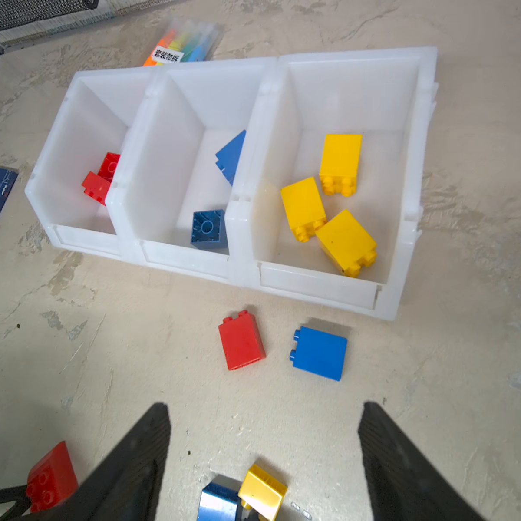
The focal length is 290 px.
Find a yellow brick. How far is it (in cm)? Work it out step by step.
Pixel: (346, 241)
Opposite edges: (329, 221), (366, 266)
Apparent span = √((366 − 329)² + (266 − 221)²) = 58 px
Physical span ≈ 4.5 cm
Distance from the camera = focal length × physical span ÷ apparent span = 290 × 4.5 ÷ 58 = 22.5 cm
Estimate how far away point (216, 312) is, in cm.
28.9
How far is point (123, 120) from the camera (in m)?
0.380
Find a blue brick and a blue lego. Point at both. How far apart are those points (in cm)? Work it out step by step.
Blue brick: at (219, 500), depth ≈ 22.8 cm
Blue lego: at (317, 355), depth ≈ 23.7 cm
Gap across the image ≈ 13.0 cm
Depth gap = 23.7 − 22.8 = 0.9 cm
Distance = √(gap across the image² + depth gap²) = √(13.0² + 0.9²) = 13.0 cm
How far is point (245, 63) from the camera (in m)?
0.256
